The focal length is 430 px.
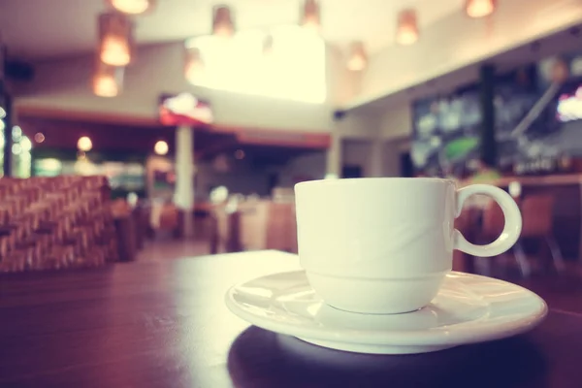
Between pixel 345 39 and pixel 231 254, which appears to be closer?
pixel 231 254

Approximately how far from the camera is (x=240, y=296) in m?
0.47

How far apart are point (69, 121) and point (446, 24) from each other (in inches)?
289

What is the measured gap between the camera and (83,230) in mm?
1135

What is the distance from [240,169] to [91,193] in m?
12.5

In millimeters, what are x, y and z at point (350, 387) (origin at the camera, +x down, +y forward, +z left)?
(132, 293, -41)

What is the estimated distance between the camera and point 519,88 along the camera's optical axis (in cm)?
652

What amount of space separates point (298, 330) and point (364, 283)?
3.8 inches

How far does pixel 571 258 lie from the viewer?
209 inches

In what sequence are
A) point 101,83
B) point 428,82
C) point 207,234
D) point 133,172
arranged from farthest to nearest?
point 133,172 → point 207,234 → point 428,82 → point 101,83

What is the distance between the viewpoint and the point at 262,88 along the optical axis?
954 cm

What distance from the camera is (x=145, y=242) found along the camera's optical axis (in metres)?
8.34

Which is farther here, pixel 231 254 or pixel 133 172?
pixel 133 172

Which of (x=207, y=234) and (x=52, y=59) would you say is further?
(x=207, y=234)

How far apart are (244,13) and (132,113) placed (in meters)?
2.91

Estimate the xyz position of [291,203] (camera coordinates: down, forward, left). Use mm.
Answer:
(100, 4625, -5)

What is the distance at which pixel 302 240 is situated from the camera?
0.48 meters

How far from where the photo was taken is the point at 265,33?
904 cm

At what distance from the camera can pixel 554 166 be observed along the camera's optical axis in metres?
5.64

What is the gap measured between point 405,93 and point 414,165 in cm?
156

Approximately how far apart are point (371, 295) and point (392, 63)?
9.33 m

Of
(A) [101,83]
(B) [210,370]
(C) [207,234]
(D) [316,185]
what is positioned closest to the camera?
(B) [210,370]

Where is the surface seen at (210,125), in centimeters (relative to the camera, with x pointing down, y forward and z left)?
(-142, 891, 168)
